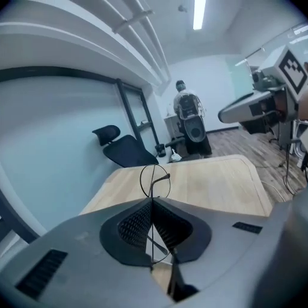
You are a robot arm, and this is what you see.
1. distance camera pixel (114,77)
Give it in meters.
roughly 1.015 meters
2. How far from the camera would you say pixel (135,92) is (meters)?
roughly 1.736 meters
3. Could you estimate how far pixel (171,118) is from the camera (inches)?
roughly 108.3 inches
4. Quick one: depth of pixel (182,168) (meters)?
roughly 0.421 meters
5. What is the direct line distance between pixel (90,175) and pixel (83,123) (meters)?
roughly 0.489 meters
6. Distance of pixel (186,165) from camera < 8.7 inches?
no
